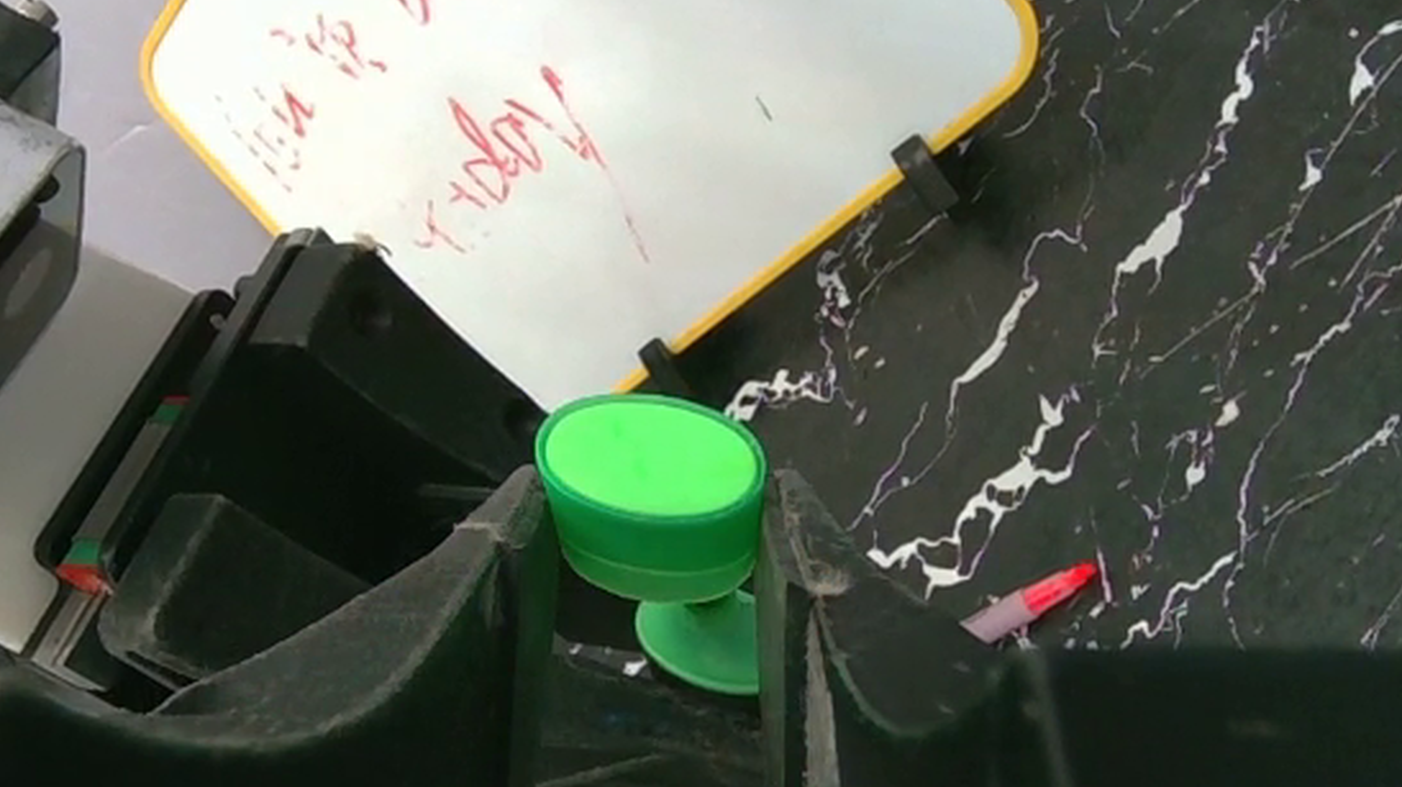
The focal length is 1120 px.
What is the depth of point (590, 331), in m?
0.52
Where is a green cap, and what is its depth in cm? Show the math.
Location: (647, 462)
Opposite edges: (549, 498), (762, 498)
Apparent size = 762 - 549 = 213 px
Actual size ≈ 2.4 cm
Depth = focal length · actual size / apparent size = 1120 · 2.4 / 213 = 12.6 cm
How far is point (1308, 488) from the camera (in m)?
0.33
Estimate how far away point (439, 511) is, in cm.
18.5
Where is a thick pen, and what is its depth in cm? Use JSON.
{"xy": [1018, 606], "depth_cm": 38.0}
